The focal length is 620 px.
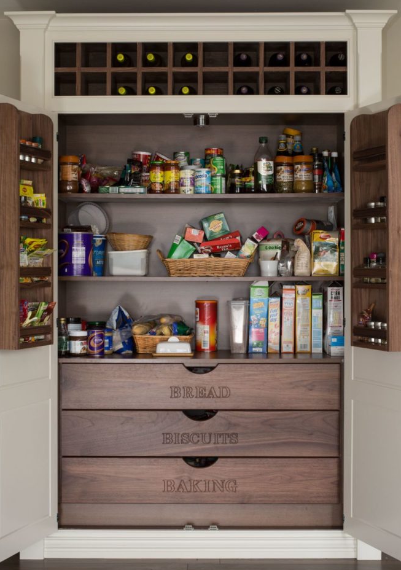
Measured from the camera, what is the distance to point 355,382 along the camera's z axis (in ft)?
9.31

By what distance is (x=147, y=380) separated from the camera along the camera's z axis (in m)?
2.91

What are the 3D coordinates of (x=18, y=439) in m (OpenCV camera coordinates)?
(-0.78, 0.67, 2.67)

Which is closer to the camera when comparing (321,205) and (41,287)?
(41,287)

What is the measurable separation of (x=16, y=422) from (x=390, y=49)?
8.79 ft

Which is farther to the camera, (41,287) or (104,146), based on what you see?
(104,146)

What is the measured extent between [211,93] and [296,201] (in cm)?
73

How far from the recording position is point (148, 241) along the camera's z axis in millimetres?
3149

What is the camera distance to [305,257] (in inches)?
121

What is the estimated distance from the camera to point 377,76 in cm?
291

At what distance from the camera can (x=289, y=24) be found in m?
2.90

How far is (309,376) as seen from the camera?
292 centimetres

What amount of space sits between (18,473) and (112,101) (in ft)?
5.70

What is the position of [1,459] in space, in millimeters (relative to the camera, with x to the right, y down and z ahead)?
(-825, 724, 2566)

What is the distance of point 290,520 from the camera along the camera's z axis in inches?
115

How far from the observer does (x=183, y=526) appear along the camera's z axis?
293cm

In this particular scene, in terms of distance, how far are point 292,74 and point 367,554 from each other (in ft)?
7.45

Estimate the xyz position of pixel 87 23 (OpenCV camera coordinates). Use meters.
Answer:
(-0.53, -1.22, 2.91)

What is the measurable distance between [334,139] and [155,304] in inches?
51.0

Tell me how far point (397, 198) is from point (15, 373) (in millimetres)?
1752
